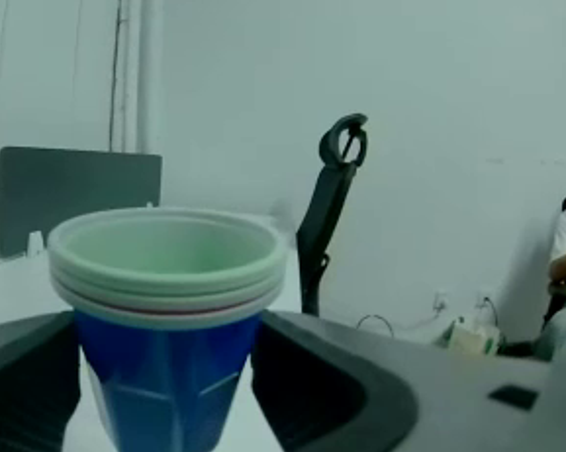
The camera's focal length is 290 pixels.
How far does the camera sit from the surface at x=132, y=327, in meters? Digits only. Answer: 0.059
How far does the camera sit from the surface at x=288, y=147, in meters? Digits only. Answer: 1.362
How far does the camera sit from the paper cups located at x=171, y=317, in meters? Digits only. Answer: 0.059
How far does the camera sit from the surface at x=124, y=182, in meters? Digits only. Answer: 0.875
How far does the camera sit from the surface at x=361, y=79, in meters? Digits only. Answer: 1.336
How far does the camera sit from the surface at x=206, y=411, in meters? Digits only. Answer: 0.085
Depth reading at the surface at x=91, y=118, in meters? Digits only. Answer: 0.806
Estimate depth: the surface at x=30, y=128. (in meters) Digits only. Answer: 0.540
